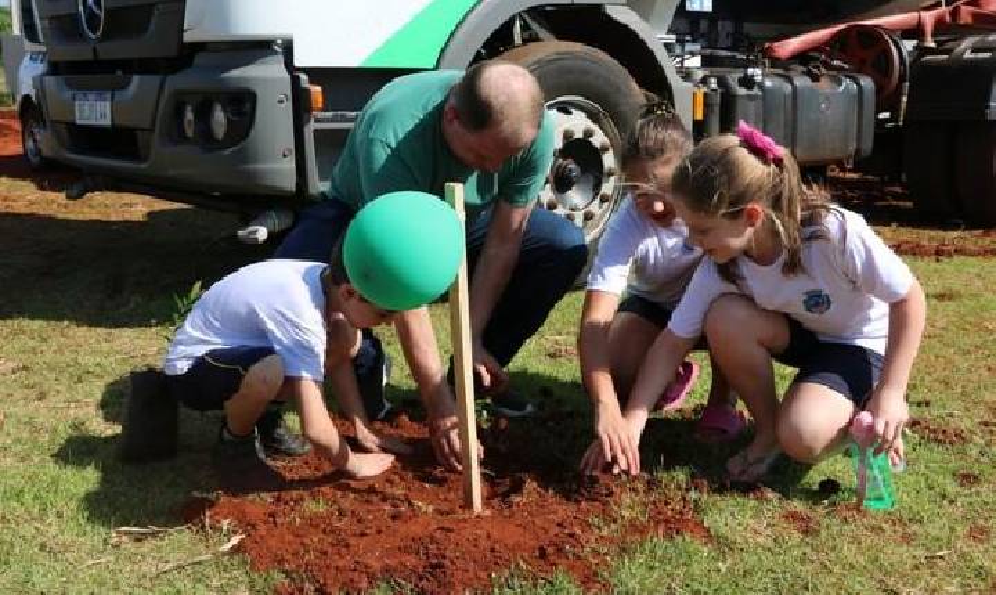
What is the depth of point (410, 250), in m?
2.697
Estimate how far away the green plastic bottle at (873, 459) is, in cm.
313.5
